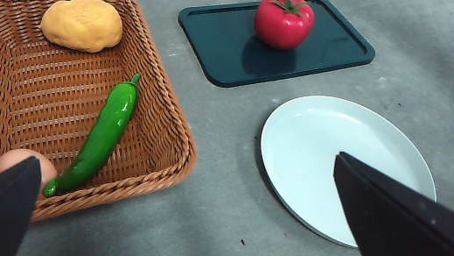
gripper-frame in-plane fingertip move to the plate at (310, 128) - Right: 14.3 centimetres, down: 16.0 centimetres
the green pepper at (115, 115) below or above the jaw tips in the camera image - Above
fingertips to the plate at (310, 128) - 38.1 centimetres
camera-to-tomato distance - 53.2 centimetres
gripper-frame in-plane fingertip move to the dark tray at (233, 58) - Right: 6.0 centimetres, down: 10.5 centimetres
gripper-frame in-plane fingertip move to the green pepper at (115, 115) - Left: 7.6 centimetres, down: 11.3 centimetres
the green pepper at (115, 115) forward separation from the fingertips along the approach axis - 25.6 centimetres
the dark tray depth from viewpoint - 54.7 centimetres
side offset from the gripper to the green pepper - Left: 7.6 centimetres
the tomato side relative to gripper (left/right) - Right
